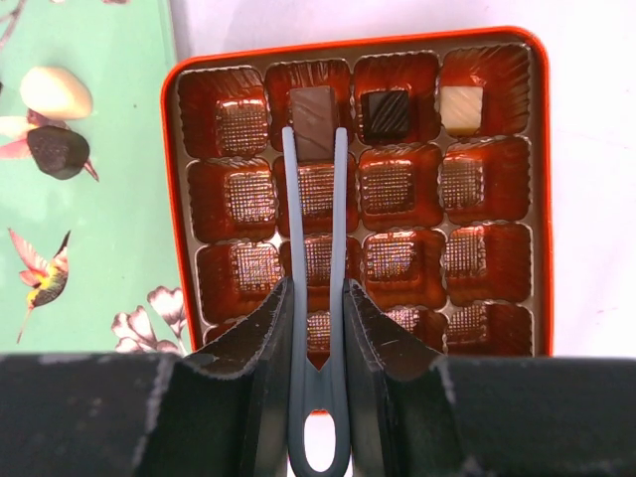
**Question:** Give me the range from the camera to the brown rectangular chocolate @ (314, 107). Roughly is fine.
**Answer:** approx. 7 inches

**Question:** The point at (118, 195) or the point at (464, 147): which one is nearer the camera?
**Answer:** the point at (464, 147)

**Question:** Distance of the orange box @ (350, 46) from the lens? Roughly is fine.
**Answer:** approx. 7 inches

